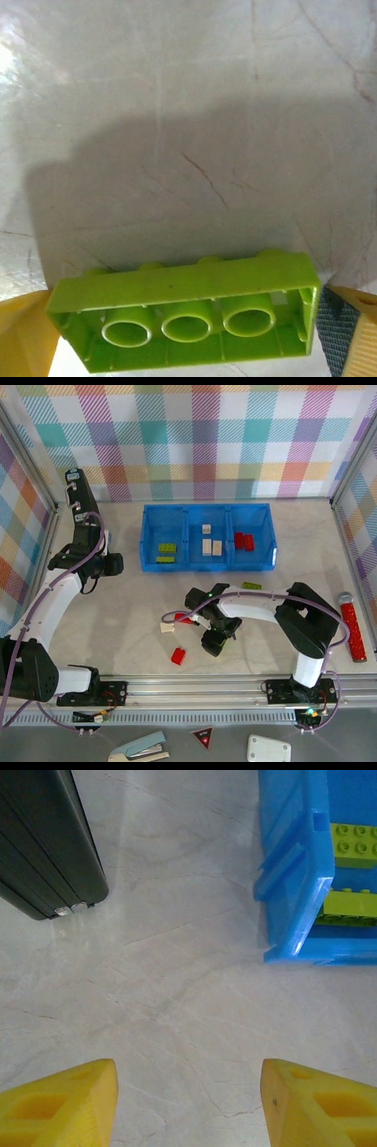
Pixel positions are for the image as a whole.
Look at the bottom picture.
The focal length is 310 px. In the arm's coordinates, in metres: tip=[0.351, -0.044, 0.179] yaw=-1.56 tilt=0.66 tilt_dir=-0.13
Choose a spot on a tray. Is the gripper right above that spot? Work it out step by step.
Tray: at (293, 872)
Spot straight below the gripper: (166, 1042)
Error right in the picture ≈ 0.075 m
Error up in the picture ≈ 0.106 m
Picture right, in the arm's axes = (cos(yaw), sin(yaw)) = (cos(-1.56), sin(-1.56)) = (0.011, -1.000)
Picture up, in the arm's axes = (-sin(yaw), cos(yaw)) = (1.000, 0.011)
Move = error right · picture right + error up · picture up = 0.075 · (0.011, -1.000) + 0.106 · (1.000, 0.011) = (0.107, -0.074) m
Goal = tip + move = (0.351, -0.044) + (0.107, -0.074) = (0.458, -0.118) m
Length of the move = √(0.107² + (-0.074)²) = 0.130 m
Lined up (within 0.02 m)? 0.130 ≥ 0.02, so no
